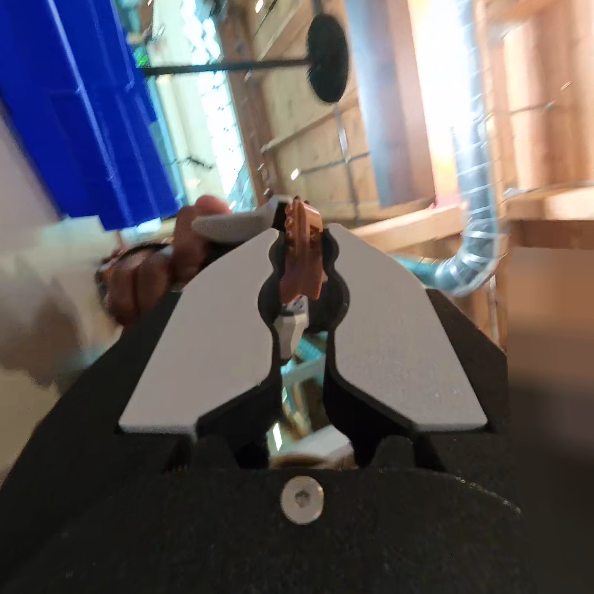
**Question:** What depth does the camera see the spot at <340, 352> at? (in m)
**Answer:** Close to 0.08m.

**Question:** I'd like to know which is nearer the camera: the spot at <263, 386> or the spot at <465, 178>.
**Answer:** The spot at <263, 386> is the nearer one.

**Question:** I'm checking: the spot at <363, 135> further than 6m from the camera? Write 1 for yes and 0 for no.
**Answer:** 0

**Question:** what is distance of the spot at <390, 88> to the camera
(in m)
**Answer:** Approximately 2.25m.

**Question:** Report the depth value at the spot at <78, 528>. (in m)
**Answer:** Somewhere near 0.05m.

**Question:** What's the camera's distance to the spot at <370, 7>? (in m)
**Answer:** Its depth is about 2.08m.

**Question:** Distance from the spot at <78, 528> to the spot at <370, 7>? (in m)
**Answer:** It comes to 2.83m.

